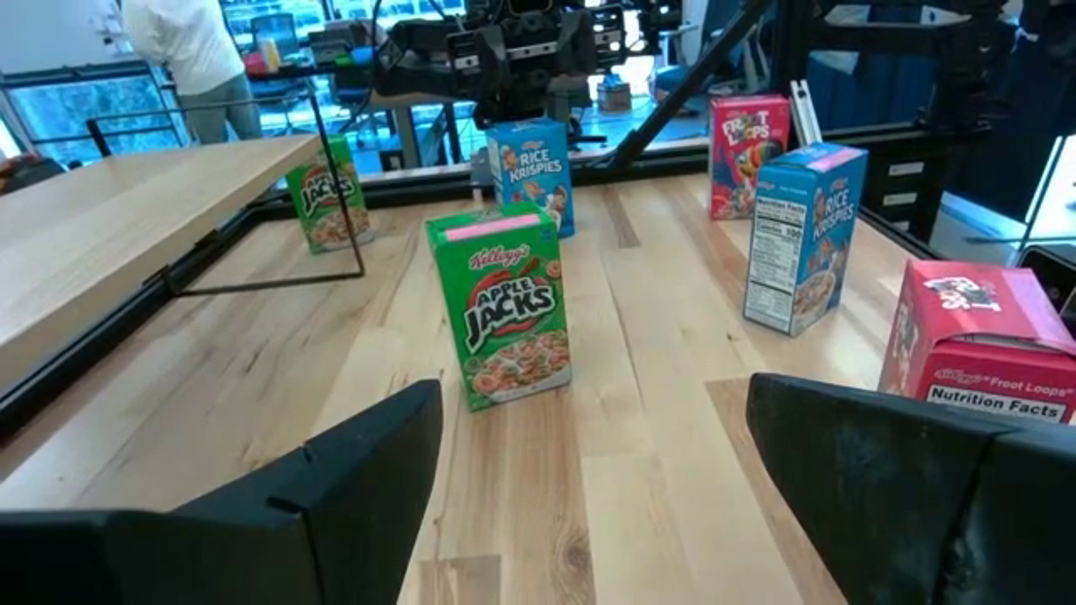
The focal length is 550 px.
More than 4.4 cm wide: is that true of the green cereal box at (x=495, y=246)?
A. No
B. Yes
B
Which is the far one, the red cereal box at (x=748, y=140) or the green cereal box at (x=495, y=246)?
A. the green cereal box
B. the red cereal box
B
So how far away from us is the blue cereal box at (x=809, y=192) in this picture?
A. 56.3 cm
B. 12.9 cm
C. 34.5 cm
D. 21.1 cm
C
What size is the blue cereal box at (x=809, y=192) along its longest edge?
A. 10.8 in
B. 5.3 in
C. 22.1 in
B
